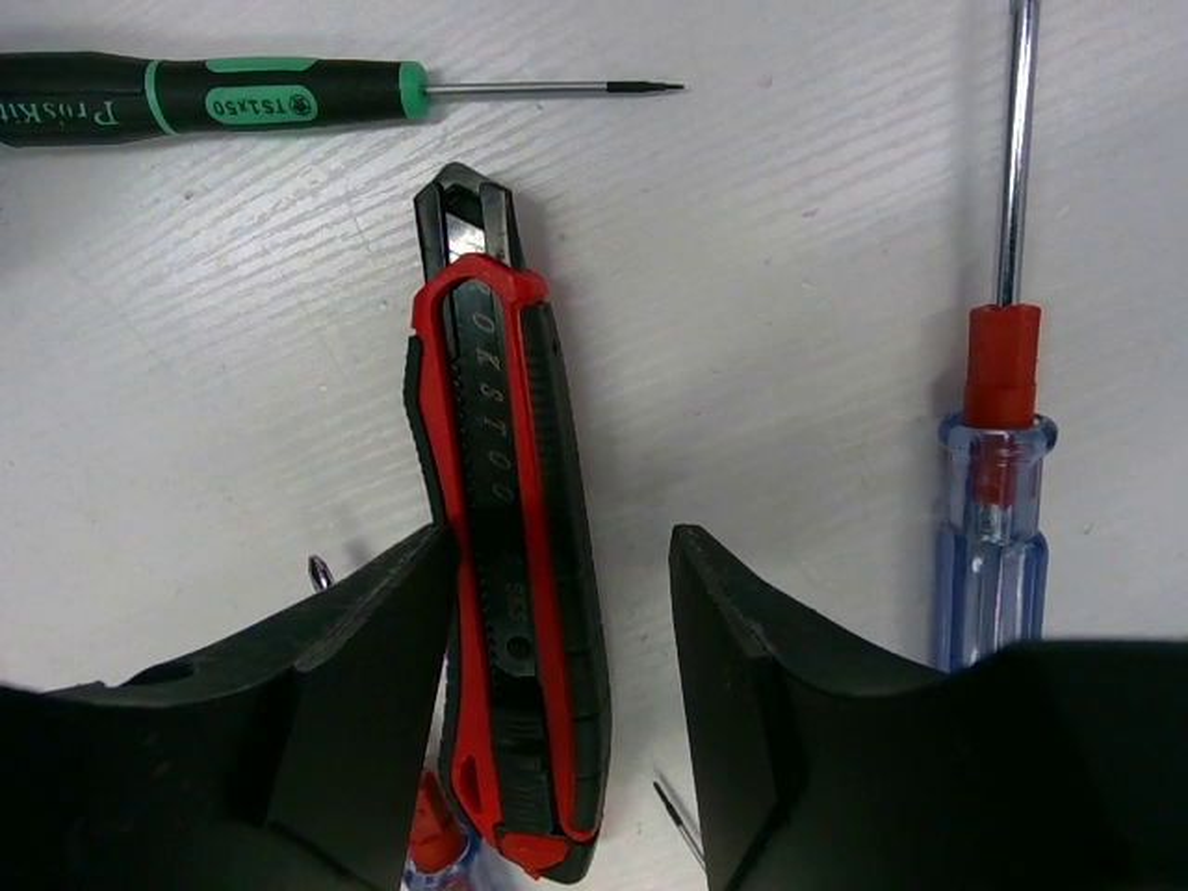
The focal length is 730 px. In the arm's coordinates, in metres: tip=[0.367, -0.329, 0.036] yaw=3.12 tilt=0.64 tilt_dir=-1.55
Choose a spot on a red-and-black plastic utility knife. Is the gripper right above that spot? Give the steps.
Red-and-black plastic utility knife: at (498, 464)
Going straight down, the gripper lands at: (560, 539)
Offset right in the picture ≈ -0.011 m
Offset up in the picture ≈ 0.018 m
Picture right, in the arm's axes = (cos(yaw), sin(yaw)) = (cos(3.12), sin(3.12)) = (-1.000, 0.022)
Picture up, in the arm's axes = (-sin(yaw), cos(yaw)) = (-0.022, -1.000)
Move = offset right × picture right + offset up × picture up = -0.011 × (-1.000, 0.022) + 0.018 × (-0.022, -1.000) = (0.011, -0.018) m
New position = tip + move = (0.367, -0.329) + (0.011, -0.018) = (0.378, -0.347) m
Distance to move = √(0.011² + (-0.018)²) = 0.021 m
Lined up (within 0.02 m)? 0.021 ≥ 0.02, so no
